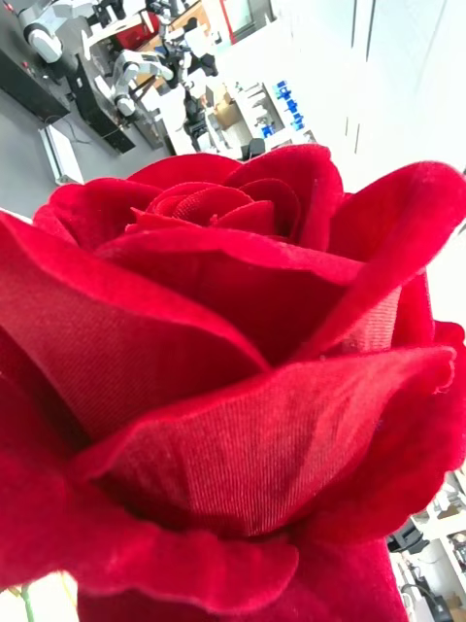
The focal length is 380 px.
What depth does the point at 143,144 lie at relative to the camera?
471.1 cm

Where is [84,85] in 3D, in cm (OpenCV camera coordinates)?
(-116.4, -180.6, 300.6)

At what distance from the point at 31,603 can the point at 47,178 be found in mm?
2337

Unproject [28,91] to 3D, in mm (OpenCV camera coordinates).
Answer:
(-1177, -1278, 2190)

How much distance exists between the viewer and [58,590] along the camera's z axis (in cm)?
35.0

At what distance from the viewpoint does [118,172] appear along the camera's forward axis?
3436 millimetres

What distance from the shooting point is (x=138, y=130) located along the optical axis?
15.209 feet

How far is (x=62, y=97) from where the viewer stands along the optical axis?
7.997ft

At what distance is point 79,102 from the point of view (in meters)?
3.06

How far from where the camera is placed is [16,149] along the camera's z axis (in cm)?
203.0

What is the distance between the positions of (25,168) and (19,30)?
902 mm

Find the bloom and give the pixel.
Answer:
[233, 389]

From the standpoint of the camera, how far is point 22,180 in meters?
1.98

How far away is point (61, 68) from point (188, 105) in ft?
4.15
